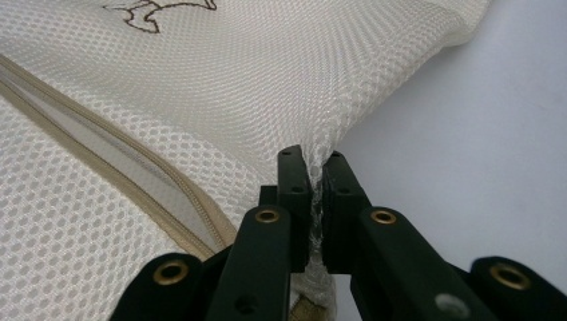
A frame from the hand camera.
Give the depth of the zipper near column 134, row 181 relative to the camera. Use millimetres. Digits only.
114
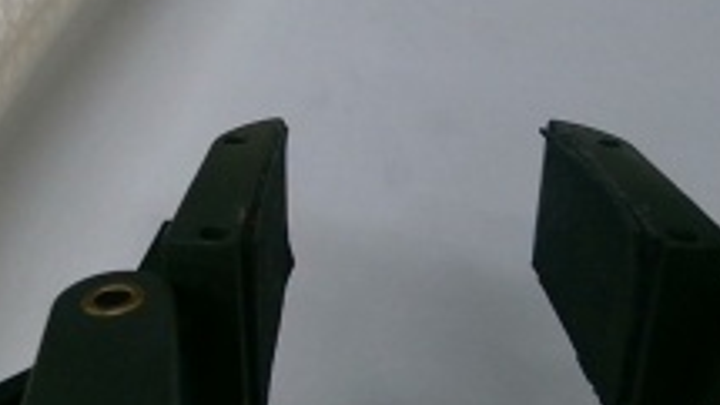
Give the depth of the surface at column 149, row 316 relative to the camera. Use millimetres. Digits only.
68
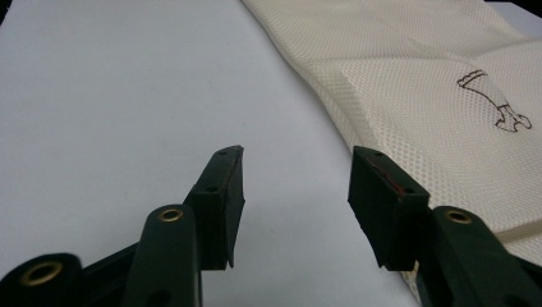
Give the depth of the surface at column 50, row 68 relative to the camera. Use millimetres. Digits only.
218
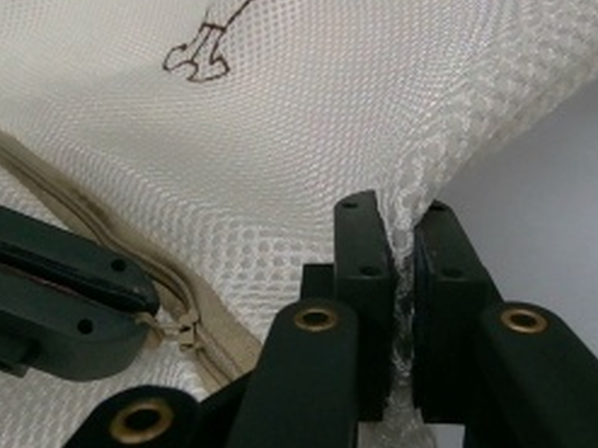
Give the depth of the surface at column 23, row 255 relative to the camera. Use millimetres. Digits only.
115
